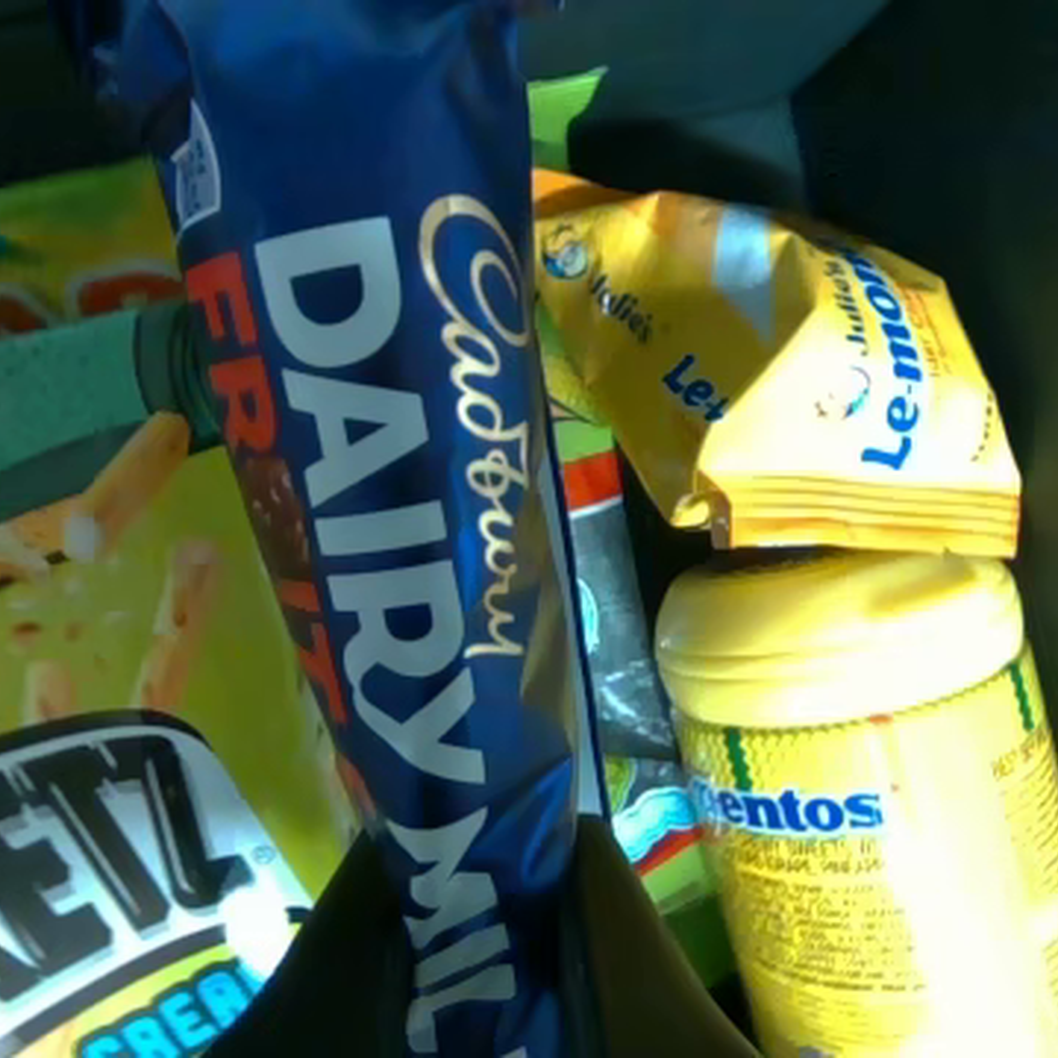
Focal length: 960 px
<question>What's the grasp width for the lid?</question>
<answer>2.3cm</answer>
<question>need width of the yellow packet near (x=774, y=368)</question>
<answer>6.0cm</answer>
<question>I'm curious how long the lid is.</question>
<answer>5.2cm</answer>
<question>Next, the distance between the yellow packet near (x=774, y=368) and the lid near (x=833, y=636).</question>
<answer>3.9cm</answer>
